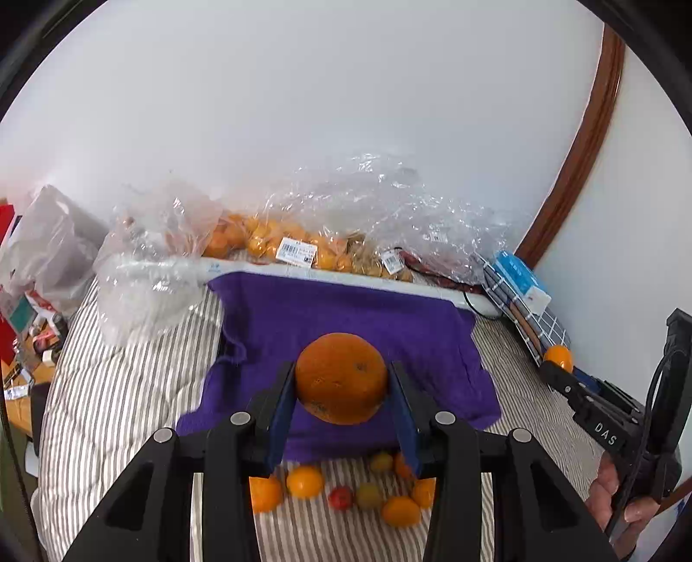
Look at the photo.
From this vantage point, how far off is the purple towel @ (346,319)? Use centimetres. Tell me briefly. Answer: Approximately 35.6 centimetres.
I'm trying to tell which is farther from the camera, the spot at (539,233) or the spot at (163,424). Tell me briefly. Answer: I'd go with the spot at (539,233).
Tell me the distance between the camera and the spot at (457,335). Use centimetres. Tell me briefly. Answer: Close to 36.9 centimetres.
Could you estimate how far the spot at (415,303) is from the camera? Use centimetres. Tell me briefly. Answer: Around 38.6 centimetres.
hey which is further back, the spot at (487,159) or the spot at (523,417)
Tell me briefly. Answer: The spot at (487,159).
